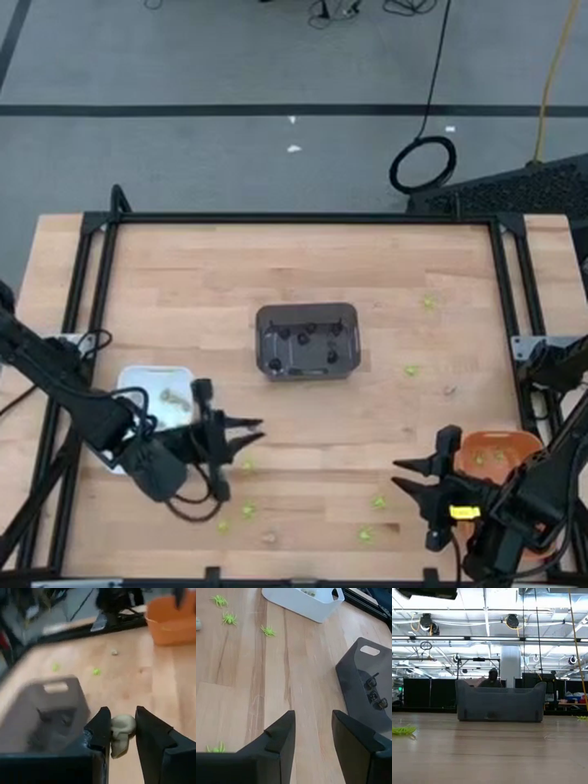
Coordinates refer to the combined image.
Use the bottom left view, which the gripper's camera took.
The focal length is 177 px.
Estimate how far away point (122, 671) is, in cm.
44.0
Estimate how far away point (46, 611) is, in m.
4.177
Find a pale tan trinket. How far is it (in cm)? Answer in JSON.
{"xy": [121, 730], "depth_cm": 9.0}
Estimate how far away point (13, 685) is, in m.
0.560
